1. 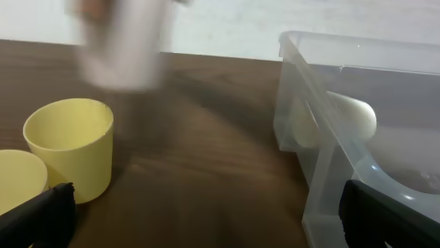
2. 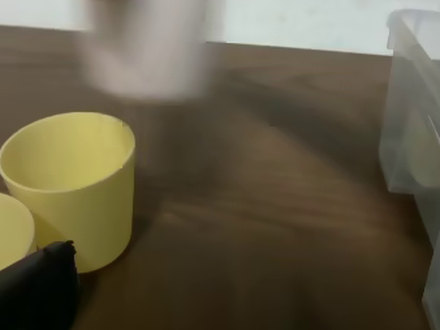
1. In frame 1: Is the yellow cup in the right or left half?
left
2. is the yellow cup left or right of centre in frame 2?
left
